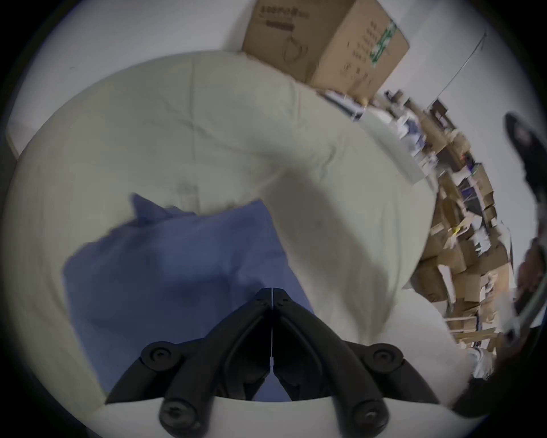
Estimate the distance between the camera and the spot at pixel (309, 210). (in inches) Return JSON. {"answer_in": 7.8}
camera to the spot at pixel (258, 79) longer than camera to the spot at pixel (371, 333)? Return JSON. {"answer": true}
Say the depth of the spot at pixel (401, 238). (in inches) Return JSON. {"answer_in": 9.6}
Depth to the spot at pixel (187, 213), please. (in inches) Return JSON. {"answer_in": 6.0}
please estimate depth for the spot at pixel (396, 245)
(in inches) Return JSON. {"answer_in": 9.1}
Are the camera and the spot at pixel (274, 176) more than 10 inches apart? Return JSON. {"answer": false}
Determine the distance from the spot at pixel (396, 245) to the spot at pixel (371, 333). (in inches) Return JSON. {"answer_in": 6.2}
